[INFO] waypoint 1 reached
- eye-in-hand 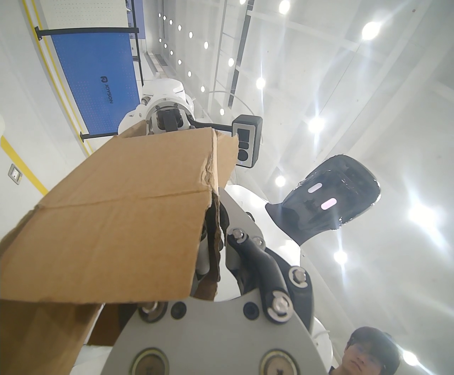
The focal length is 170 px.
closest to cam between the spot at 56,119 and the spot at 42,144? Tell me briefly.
The spot at 42,144, I think.
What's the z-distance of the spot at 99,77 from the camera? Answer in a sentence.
The spot at 99,77 sits about 2.24 m away.
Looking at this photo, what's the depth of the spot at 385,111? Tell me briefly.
2.48 m or so.
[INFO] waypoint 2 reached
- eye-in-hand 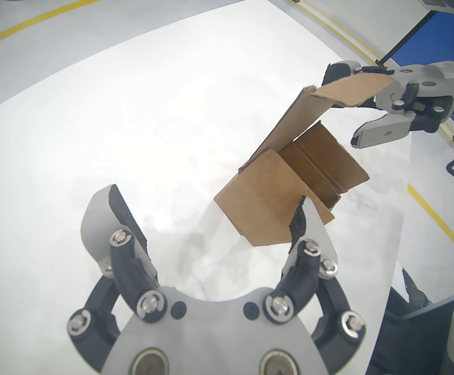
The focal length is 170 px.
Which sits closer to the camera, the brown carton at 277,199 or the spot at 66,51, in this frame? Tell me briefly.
The brown carton at 277,199, by the look of it.
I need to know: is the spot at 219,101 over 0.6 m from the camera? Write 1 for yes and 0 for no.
0
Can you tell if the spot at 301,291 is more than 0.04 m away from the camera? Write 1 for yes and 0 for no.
1
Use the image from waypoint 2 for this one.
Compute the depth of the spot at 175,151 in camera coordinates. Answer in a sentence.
It's about 0.23 m away.
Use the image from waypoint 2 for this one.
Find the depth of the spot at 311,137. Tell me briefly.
0.16 m or so.
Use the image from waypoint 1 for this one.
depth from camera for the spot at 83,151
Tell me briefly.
2.76 m, roughly.
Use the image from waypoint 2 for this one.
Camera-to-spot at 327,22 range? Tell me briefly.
Maybe 1.95 m.
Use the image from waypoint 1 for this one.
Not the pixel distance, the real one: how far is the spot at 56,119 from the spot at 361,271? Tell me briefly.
5.30 m or so.
